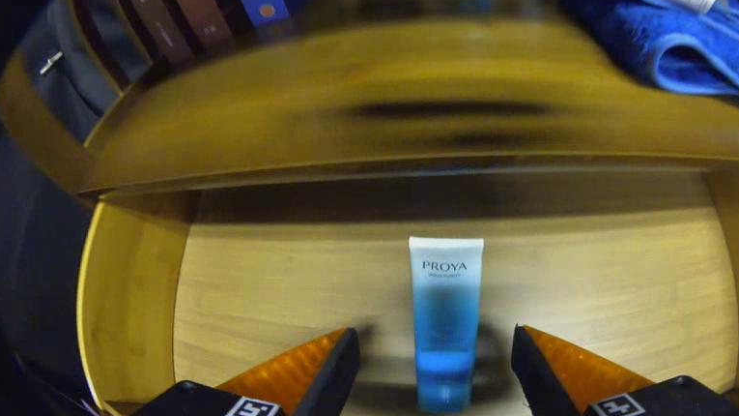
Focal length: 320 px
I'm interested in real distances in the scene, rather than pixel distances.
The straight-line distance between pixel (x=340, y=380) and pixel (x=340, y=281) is 104 mm.
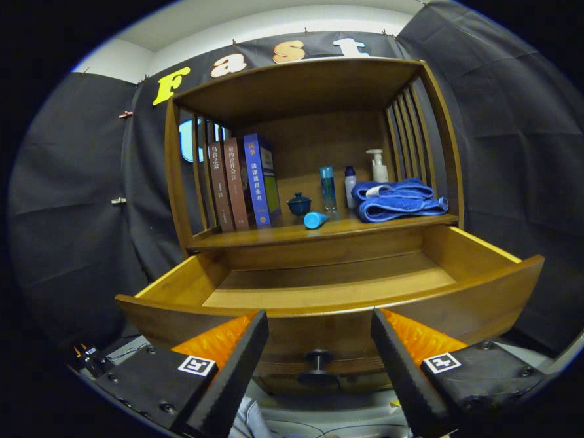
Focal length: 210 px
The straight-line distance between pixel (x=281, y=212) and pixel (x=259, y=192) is 180 mm.
